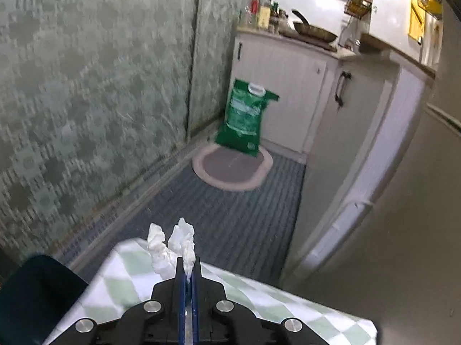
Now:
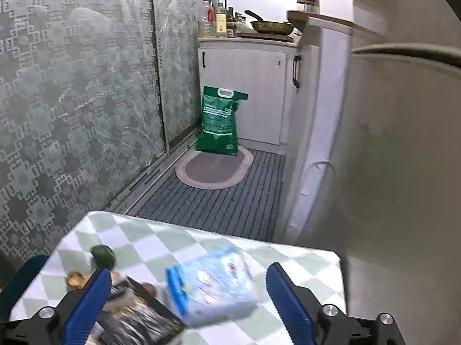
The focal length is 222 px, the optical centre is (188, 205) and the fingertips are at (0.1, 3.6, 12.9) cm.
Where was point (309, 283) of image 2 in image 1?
out of view
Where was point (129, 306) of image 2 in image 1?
out of view
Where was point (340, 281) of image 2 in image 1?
out of view
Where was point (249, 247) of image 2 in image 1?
[308, 318]
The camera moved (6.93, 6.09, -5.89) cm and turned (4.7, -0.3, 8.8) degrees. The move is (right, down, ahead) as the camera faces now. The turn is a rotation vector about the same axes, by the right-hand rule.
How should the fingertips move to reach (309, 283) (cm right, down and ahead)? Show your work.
Match in image 1: out of view, so can't triangulate
Depth by eye ≈ 17.9 cm
Right of the camera ≈ 11.6 cm
Down from the camera ≈ 7.4 cm
Offset = (right, down, depth) - fingertips = (11.6, 7.4, 17.9) - (0.1, 3.6, 12.9) = (11.5, 3.8, 5.0) cm
Between the fingers? no
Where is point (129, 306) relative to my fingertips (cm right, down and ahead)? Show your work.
Match in image 1: out of view, so can't triangulate
Depth by eye ≈ 15.4 cm
Right of the camera ≈ -4.5 cm
Down from the camera ≈ 7.8 cm
Offset = (right, down, depth) - fingertips = (-4.5, 7.8, 15.4) - (0.1, 3.6, 12.9) = (-4.6, 4.2, 2.5) cm
Between the fingers? no
